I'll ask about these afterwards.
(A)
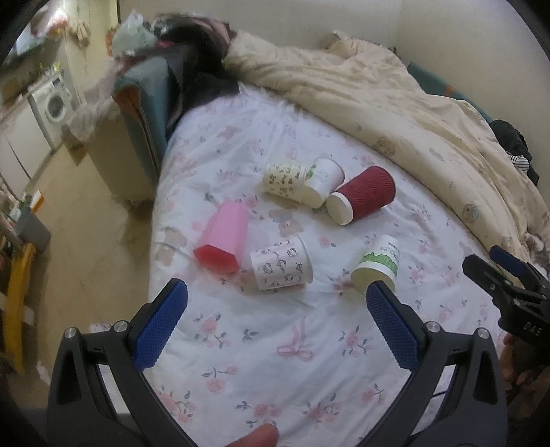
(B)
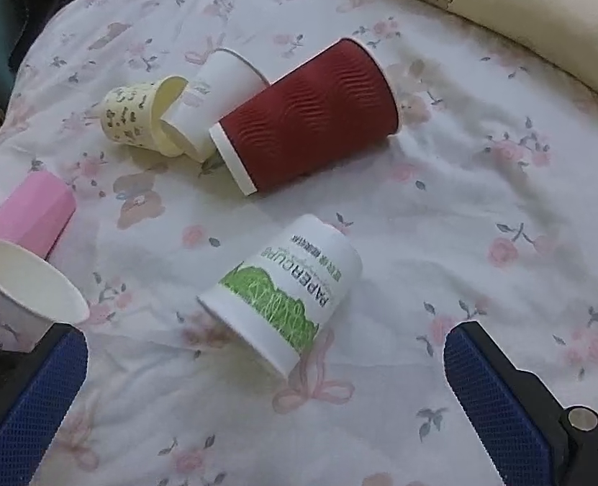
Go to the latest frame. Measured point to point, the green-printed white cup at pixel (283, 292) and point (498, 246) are 6 inches apart.
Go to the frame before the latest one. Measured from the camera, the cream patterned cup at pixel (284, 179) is 14 inches away.
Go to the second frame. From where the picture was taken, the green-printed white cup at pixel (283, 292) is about 9 inches away.
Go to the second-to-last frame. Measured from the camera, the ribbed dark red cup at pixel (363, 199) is 13 inches away.
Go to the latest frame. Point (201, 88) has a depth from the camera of 13 inches.
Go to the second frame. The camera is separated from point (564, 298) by 10 inches.
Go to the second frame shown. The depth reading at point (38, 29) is 21 inches.
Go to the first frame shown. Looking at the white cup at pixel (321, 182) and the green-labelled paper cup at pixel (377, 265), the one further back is the white cup.
